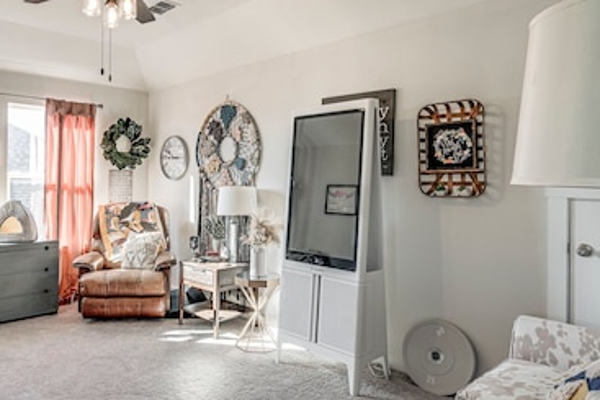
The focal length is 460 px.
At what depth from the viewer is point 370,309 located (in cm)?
320

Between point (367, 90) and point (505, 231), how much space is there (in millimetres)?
1366

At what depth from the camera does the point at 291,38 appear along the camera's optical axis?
392cm

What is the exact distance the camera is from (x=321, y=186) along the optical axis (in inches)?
136

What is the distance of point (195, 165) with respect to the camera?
4977mm

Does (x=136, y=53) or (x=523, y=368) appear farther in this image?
(x=136, y=53)

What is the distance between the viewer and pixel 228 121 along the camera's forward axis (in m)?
4.58

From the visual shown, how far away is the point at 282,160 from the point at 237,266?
1042mm

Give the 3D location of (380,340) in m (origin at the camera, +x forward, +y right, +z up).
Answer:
(3.29, 0.50, -0.93)

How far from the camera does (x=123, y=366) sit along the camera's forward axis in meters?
3.23

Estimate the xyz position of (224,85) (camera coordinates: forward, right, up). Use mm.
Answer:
(4633, -790, 1178)

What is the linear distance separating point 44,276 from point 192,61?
265cm

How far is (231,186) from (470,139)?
2.09m

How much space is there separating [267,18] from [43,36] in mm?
2227

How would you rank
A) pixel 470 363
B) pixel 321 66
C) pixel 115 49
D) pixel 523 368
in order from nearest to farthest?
1. pixel 523 368
2. pixel 470 363
3. pixel 321 66
4. pixel 115 49

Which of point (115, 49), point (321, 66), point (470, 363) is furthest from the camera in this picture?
point (115, 49)

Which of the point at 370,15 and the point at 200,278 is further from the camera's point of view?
the point at 200,278

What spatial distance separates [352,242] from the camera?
3.21 m

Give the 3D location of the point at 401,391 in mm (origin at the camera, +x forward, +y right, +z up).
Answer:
(3212, 618, -1226)

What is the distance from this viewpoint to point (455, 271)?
10.6 feet

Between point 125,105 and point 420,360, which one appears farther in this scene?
point 125,105

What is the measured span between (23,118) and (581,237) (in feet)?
15.9

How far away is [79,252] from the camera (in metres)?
4.88
